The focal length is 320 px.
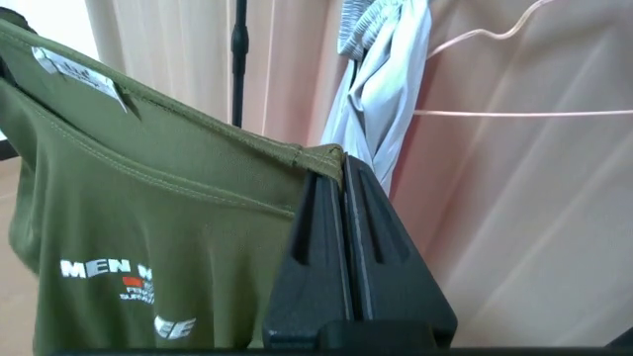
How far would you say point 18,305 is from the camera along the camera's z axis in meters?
0.921

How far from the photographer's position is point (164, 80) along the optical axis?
1055 millimetres

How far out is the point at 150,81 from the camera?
1.084 meters
